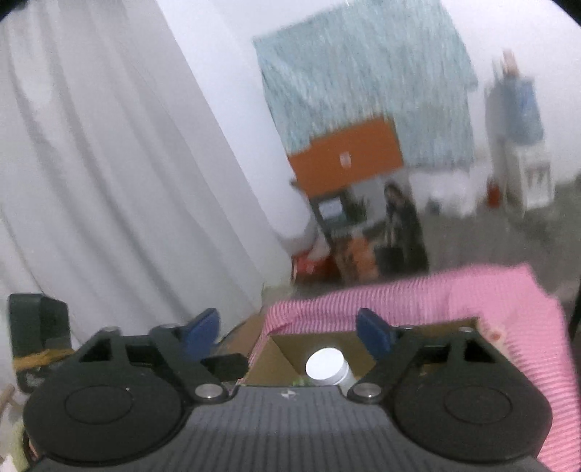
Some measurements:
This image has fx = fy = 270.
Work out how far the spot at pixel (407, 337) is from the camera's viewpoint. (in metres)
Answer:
approx. 0.08 meters
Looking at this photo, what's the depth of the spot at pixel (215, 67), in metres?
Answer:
approx. 1.24 meters
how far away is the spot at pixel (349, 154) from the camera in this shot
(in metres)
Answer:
approx. 0.98 meters
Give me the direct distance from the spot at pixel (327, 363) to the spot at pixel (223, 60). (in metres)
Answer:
approx. 1.65 meters
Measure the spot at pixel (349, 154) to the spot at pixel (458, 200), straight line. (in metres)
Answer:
approx. 0.92 meters
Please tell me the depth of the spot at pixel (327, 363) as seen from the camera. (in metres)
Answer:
approx. 0.32 meters
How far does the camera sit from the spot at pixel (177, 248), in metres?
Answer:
approx. 1.25 meters
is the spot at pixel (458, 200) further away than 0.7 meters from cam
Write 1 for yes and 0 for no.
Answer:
1
